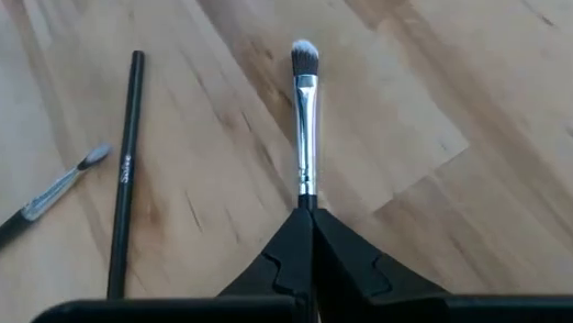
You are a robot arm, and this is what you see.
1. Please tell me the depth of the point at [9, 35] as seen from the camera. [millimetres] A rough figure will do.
204
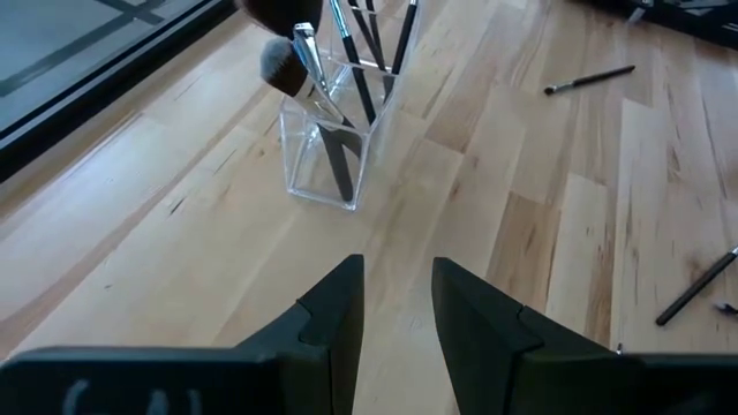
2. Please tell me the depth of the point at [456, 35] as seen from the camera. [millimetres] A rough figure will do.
421
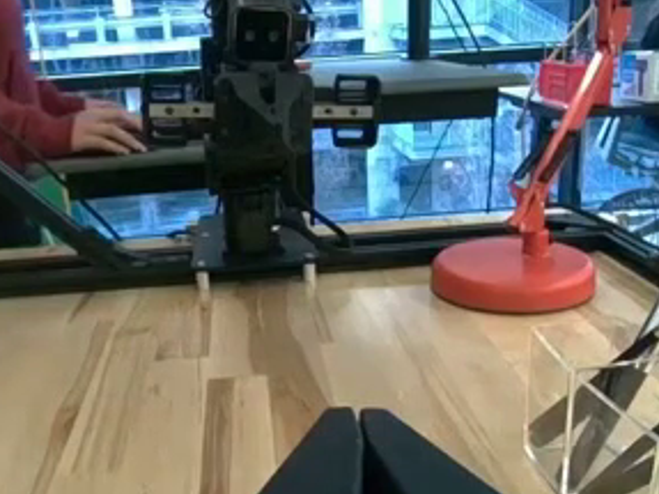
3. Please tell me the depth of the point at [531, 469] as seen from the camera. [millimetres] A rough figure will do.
418
